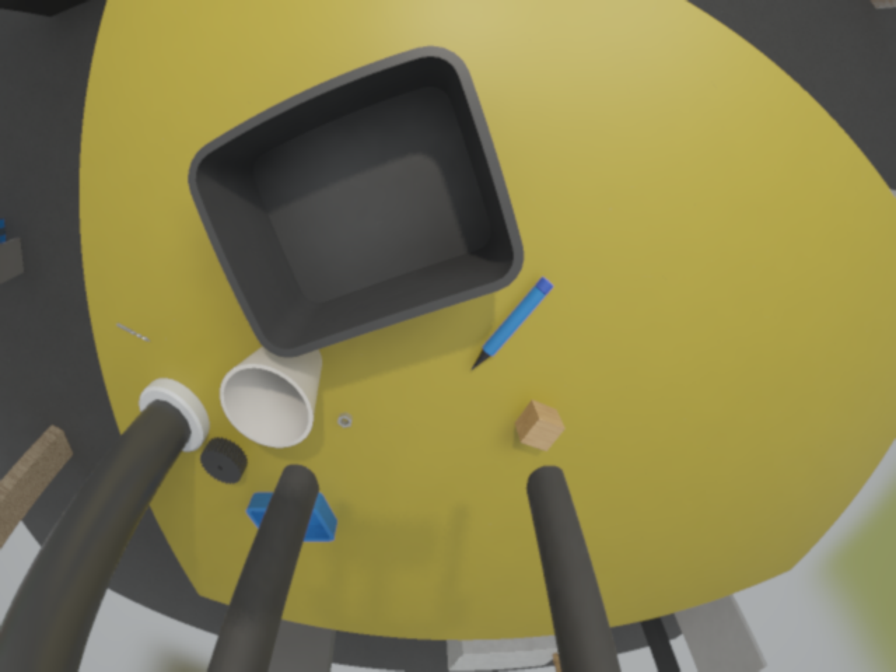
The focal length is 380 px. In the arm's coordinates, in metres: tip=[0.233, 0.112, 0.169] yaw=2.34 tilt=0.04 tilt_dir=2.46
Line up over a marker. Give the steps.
Marker: at (514, 321)
Going straight down, the gripper lands at: (424, 293)
Error right in the picture ≈ 0.073 m
Error up in the picture ≈ -0.022 m
Picture right, in the arm's axes = (cos(yaw), sin(yaw)) = (cos(2.34), sin(2.34)) = (-0.696, 0.718)
Picture up, in the arm's axes = (-sin(yaw), cos(yaw)) = (-0.718, -0.696)
Move = error right * picture right + error up * picture up = 0.073 * (-0.696, 0.718) + (-0.022) * (-0.718, -0.696) = (-0.035, 0.068) m
New position = tip + move = (0.233, 0.112) + (-0.035, 0.068) = (0.198, 0.180) m
Distance to move = sqrt((-0.035)^2 + 0.068^2) = 0.076 m
Lined up before the move (within 0.02 m)? 0.076 >= 0.02, so no
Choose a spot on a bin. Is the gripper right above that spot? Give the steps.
Bin: at (359, 203)
Going straight down, the gripper lands at: (424, 293)
Error right in the picture ≈ -0.049 m
Error up in the picture ≈ 0.075 m
Picture right, in the arm's axes = (cos(yaw), sin(yaw)) = (cos(2.34), sin(2.34)) = (-0.696, 0.718)
Picture up, in the arm's axes = (-sin(yaw), cos(yaw)) = (-0.718, -0.696)
Move = error right * picture right + error up * picture up = -0.049 * (-0.696, 0.718) + 0.075 * (-0.718, -0.696) = (-0.020, -0.087) m
New position = tip + move = (0.233, 0.112) + (-0.020, -0.087) = (0.213, 0.025) m
Distance to move = sqrt((-0.020)^2 + (-0.087)^2) = 0.089 m
Lined up (within 0.02 m)? 0.089 >= 0.02, so no
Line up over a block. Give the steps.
Block: at (539, 426)
Going straight down, the gripper lands at: (424, 293)
Error right in the picture ≈ 0.101 m
Error up in the picture ≈ -0.120 m
Picture right, in the arm's axes = (cos(yaw), sin(yaw)) = (cos(2.34), sin(2.34)) = (-0.696, 0.718)
Picture up, in the arm's axes = (-sin(yaw), cos(yaw)) = (-0.718, -0.696)
Move = error right * picture right + error up * picture up = 0.101 * (-0.696, 0.718) + (-0.120) * (-0.718, -0.696) = (0.016, 0.156) m
New position = tip + move = (0.233, 0.112) + (0.016, 0.156) = (0.249, 0.268) m
Distance to move = sqrt(0.016^2 + 0.156^2) = 0.157 m
Lined up before the move (within 0.02 m)? 0.157 >= 0.02, so no
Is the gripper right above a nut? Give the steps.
Nut: at (345, 416)
Going straight down, the gripper lands at: (424, 293)
Error right in the picture ≈ -0.082 m
Error up in the picture ≈ -0.119 m
Picture right, in the arm's axes = (cos(yaw), sin(yaw)) = (cos(2.34), sin(2.34)) = (-0.696, 0.718)
Picture up, in the arm's axes = (-sin(yaw), cos(yaw)) = (-0.718, -0.696)
Move = error right * picture right + error up * picture up = -0.082 * (-0.696, 0.718) + (-0.119) * (-0.718, -0.696) = (0.143, 0.024) m
New position = tip + move = (0.233, 0.112) + (0.143, 0.024) = (0.376, 0.136) m
Distance to move = sqrt(0.143^2 + 0.024^2) = 0.145 m
Lined up (within 0.02 m)? 0.145 >= 0.02, so no
